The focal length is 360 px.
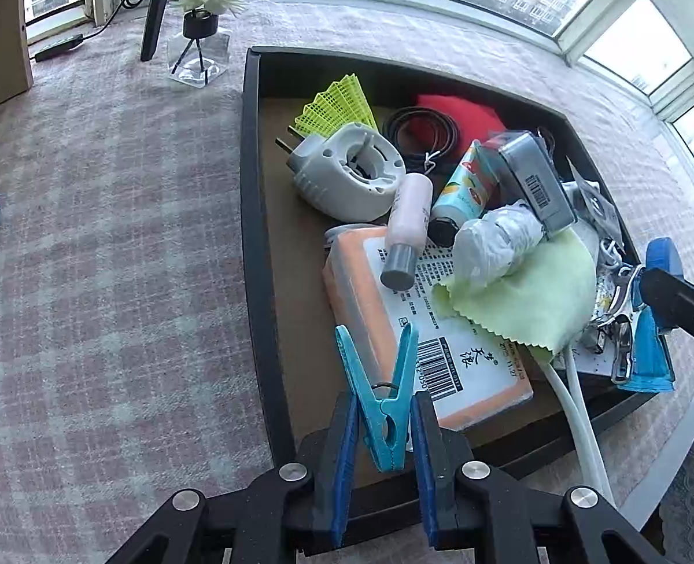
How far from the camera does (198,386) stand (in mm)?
174

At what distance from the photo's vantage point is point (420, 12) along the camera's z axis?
0.441 metres

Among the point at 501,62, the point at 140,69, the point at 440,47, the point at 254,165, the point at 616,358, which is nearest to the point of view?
the point at 254,165

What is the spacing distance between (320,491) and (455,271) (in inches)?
4.66

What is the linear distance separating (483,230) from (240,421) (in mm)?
155

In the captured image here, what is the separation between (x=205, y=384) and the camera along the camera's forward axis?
0.175 meters

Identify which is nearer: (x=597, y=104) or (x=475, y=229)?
(x=475, y=229)

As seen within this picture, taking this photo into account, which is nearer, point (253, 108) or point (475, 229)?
point (475, 229)

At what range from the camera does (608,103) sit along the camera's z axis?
0.581m

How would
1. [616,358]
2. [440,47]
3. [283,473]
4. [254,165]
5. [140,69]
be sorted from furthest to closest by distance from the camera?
[440,47], [140,69], [616,358], [254,165], [283,473]

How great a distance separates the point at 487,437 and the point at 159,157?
29.8 centimetres

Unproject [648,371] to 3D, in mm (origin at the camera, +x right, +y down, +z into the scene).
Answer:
(245, 69, 206)

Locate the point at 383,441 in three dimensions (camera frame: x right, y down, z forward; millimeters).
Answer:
(11, 53, 110)

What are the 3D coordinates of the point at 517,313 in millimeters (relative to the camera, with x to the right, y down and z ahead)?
(86, 15, 165)

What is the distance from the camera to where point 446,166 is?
238 mm

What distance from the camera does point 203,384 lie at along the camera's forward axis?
175 millimetres

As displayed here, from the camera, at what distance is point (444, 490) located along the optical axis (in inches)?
2.73

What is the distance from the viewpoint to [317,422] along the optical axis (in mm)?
181

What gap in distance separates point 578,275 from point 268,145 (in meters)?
0.229

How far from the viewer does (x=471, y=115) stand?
263 millimetres

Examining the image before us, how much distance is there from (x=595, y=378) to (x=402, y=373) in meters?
0.186

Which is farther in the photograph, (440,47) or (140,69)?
(440,47)

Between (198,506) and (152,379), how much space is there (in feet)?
0.415
